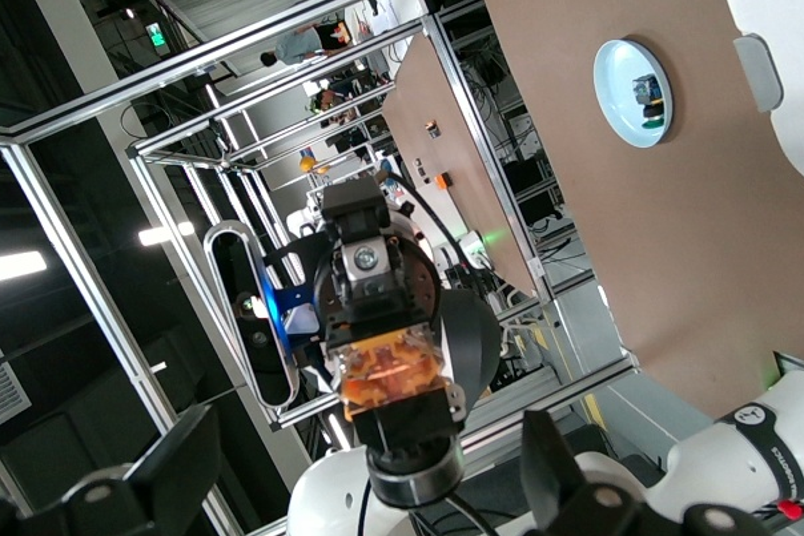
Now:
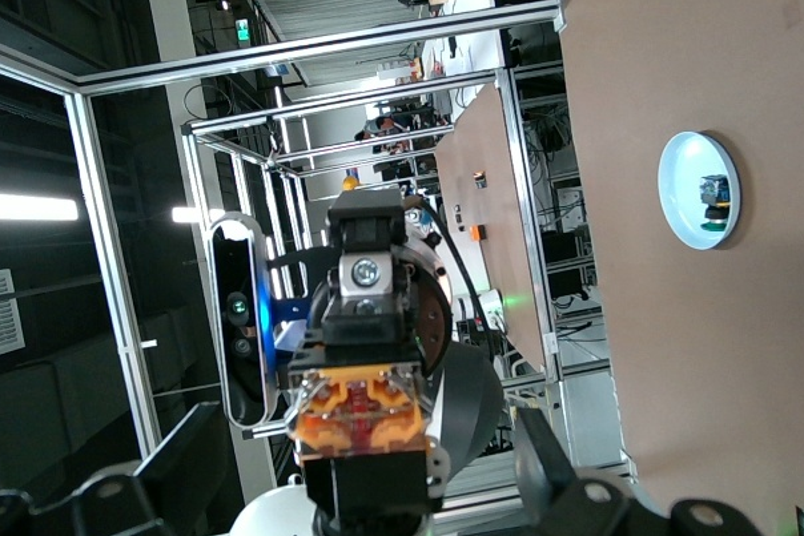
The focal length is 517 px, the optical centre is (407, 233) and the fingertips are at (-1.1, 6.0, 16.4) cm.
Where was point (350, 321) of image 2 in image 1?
[366, 300]
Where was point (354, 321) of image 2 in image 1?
[369, 300]
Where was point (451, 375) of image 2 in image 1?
[451, 321]
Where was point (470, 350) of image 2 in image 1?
[463, 294]
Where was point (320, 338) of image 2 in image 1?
[343, 319]
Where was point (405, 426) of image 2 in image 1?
[425, 372]
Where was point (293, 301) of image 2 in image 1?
[291, 289]
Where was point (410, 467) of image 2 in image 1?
[435, 402]
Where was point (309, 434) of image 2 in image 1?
[353, 394]
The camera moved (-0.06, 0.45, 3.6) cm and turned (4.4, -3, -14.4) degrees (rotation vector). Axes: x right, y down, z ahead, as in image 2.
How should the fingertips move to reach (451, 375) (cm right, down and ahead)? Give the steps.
Match in image 1: (451, 321)
Lens distortion: small
With the camera's turn undone = (451, 321) rotated by (-4.4, 3, 14.4) degrees = (450, 374)
Parallax in x = 450 - 451 = -1 px, too small to triangulate
Depth by eye ≈ 40.0 cm
Right of the camera = (x - centre x) * depth / focal length = (451 - 407) * 40.0 / 517 = 3.4 cm
Down from the camera = (y - centre y) * depth / focal length = (375 - 233) * 40.0 / 517 = 11.0 cm
Offset = (right, down, depth) - fingertips = (3.4, 11.0, 40.0) - (-1.1, 6.0, 16.4) = (4.5, 5.0, 23.6) cm
If I closed now, would that point be between the fingertips? no
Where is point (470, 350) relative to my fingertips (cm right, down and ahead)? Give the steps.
Match in image 1: (463, 294)
Lens distortion: small
With the camera's turn undone = (463, 294) rotated by (-4.4, 3, 14.4) degrees = (469, 351)
Parallax in x = 469 - 470 = -1 px, too small to triangulate
Depth by eye ≈ 41.8 cm
Right of the camera = (x - centre x) * depth / focal length = (470 - 407) * 41.8 / 517 = 5.1 cm
Down from the camera = (y - centre y) * depth / focal length = (350 - 233) * 41.8 / 517 = 9.5 cm
Offset = (right, down, depth) - fingertips = (5.1, 9.5, 41.8) - (-1.1, 6.0, 16.4) = (6.2, 3.5, 25.4) cm
If I closed now, would that point be between the fingertips? no
